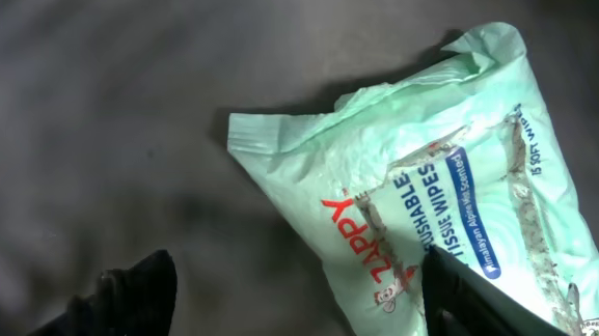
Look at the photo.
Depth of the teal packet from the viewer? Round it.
The teal packet sits about 0.09 m away.
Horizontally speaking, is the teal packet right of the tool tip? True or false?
True.
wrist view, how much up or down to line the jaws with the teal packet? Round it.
Estimate: 0.03 m up.
